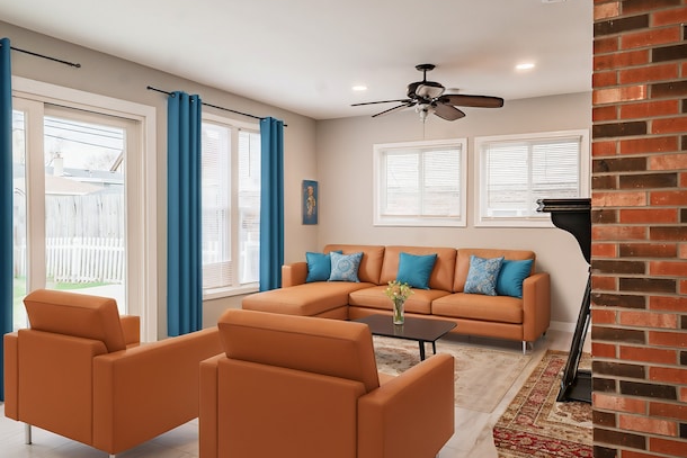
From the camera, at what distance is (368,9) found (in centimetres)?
344

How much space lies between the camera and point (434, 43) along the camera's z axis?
13.4ft

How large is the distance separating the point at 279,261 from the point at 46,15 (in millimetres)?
3658

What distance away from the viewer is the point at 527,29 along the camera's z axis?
378 cm

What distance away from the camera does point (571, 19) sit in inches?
140

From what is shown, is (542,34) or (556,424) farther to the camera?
(542,34)

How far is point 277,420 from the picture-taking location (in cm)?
203

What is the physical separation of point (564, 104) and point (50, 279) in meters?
5.38

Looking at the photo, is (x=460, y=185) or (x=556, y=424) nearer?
(x=556, y=424)

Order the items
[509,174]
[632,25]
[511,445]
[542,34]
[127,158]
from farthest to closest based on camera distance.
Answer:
[509,174] > [127,158] > [542,34] > [511,445] > [632,25]

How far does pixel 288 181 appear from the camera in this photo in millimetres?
6762

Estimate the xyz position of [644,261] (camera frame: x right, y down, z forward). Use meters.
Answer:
(0.94, 0.10, 1.61)

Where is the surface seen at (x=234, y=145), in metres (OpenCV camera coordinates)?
(-1.25, -0.96, 5.91)

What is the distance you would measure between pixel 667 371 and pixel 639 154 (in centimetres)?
68

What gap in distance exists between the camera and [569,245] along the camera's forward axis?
5657mm

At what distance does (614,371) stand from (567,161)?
179 inches

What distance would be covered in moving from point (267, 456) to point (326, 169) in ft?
18.0

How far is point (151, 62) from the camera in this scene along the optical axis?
4.64 m

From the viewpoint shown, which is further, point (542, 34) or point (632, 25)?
point (542, 34)

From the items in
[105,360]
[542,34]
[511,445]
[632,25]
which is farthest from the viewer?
[542,34]

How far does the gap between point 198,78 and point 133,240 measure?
1.74m

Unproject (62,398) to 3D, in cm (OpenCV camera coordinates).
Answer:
(-138, 84, 252)

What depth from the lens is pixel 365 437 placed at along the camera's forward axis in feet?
6.06
